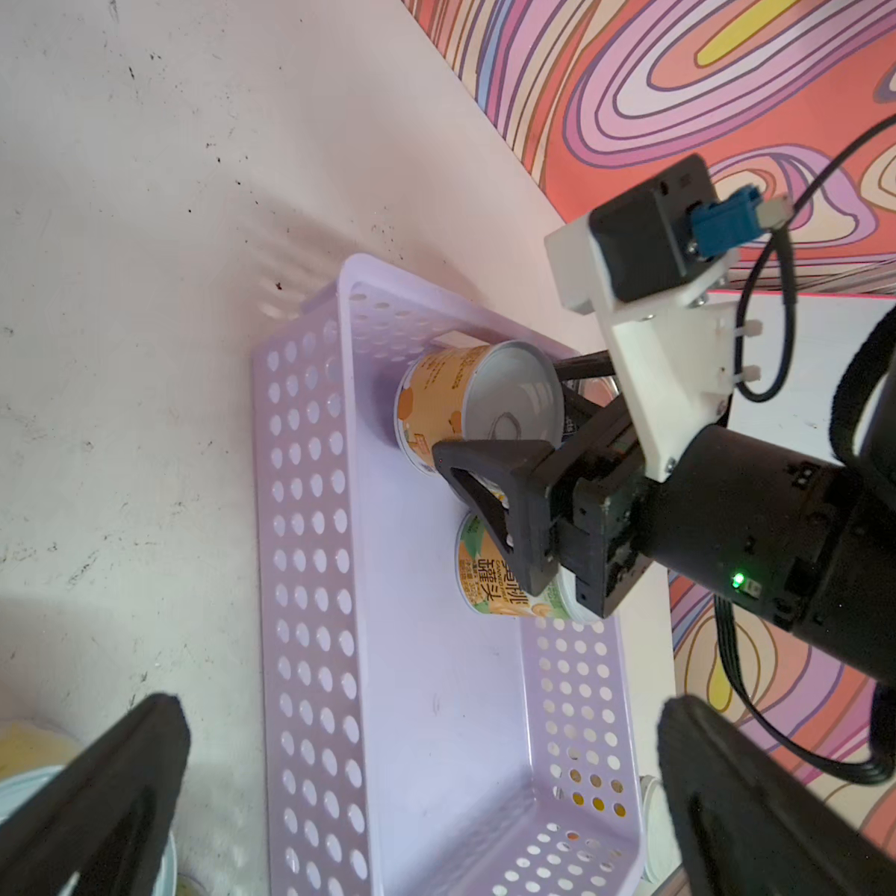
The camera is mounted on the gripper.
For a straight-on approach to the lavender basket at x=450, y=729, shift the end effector 2.0 centimetres right and 22.0 centimetres down.
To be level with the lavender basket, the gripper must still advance 15.1 centimetres.
